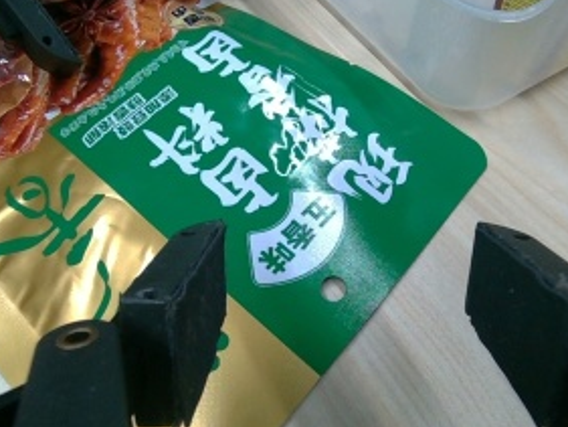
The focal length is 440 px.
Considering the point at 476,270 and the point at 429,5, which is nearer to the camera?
the point at 476,270

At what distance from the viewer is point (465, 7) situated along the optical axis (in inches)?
4.92

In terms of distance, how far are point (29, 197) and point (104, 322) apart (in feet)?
0.347

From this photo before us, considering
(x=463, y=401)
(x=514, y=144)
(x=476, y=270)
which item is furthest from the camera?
(x=514, y=144)

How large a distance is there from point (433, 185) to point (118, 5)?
0.499 feet

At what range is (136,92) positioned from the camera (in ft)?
0.550

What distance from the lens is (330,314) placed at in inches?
5.22

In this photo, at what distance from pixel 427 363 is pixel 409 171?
66 mm

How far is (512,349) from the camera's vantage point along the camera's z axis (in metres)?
0.080

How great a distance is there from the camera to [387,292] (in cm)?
13.6

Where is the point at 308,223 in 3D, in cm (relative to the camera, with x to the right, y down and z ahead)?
(0.8, 0.3, 14.5)

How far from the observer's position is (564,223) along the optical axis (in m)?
0.146

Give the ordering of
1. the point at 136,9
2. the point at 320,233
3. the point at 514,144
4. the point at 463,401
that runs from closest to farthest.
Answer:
the point at 463,401
the point at 320,233
the point at 514,144
the point at 136,9

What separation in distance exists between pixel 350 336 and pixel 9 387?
0.100 metres

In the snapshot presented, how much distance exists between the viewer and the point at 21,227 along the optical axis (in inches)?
5.80

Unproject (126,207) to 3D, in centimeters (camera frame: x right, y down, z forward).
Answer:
(-5.1, -0.2, 14.7)

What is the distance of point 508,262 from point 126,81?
14.8cm

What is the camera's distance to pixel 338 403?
0.122 metres

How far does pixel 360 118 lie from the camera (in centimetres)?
16.4

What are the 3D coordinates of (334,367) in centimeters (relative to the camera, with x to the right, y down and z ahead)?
(1.5, 4.5, 12.7)

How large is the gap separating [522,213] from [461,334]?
5.1cm

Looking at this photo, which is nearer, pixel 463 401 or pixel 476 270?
pixel 476 270

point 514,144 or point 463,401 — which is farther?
point 514,144
